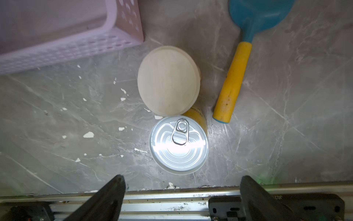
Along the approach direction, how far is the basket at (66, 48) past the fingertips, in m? It's 0.098 metres.
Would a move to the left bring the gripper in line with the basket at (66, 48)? yes
